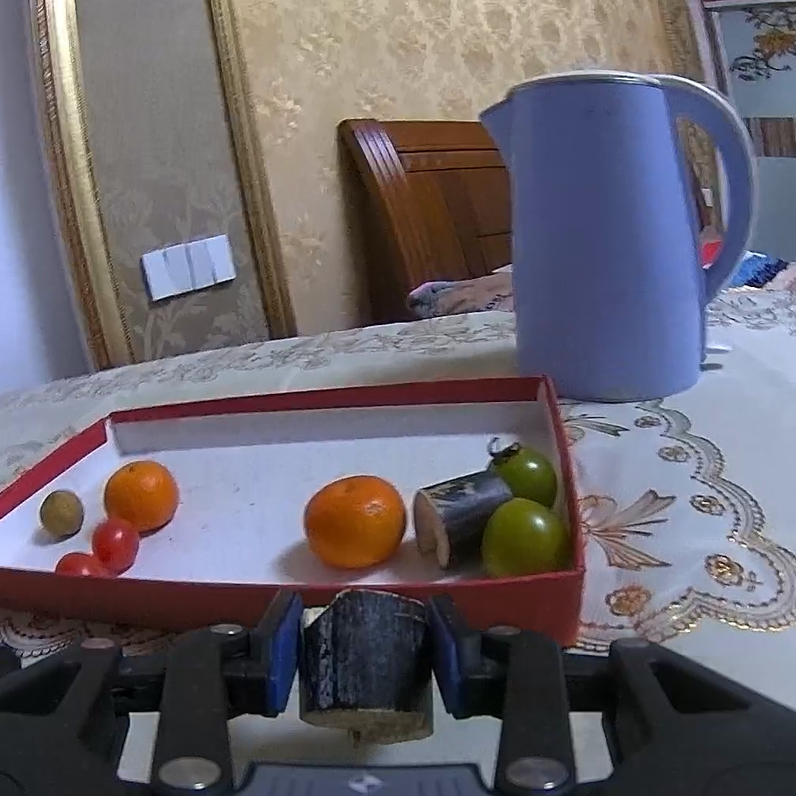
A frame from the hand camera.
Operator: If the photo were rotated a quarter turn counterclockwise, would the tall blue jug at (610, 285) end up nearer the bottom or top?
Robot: Top
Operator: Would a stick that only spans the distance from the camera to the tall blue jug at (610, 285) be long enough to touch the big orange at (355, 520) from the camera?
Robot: Yes
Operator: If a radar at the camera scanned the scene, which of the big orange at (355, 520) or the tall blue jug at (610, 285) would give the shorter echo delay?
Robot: The big orange
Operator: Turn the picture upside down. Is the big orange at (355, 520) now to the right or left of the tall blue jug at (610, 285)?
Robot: Right
